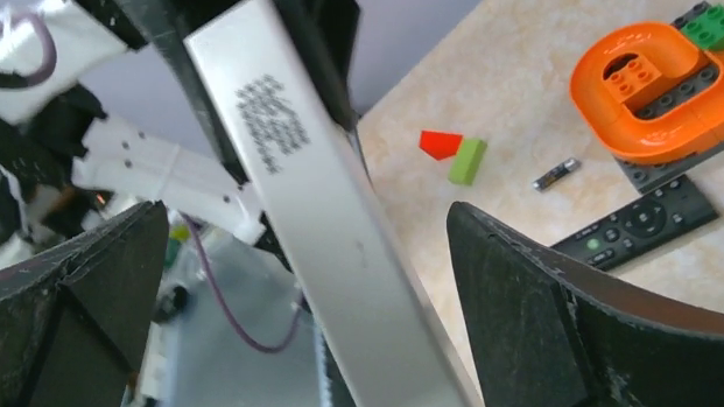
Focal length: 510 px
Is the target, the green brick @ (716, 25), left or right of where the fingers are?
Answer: Right
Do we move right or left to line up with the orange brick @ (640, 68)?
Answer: Right
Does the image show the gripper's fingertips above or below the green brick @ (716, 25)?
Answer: Below
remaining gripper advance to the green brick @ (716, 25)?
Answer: 22.9 cm
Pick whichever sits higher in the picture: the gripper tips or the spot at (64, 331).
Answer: The gripper tips
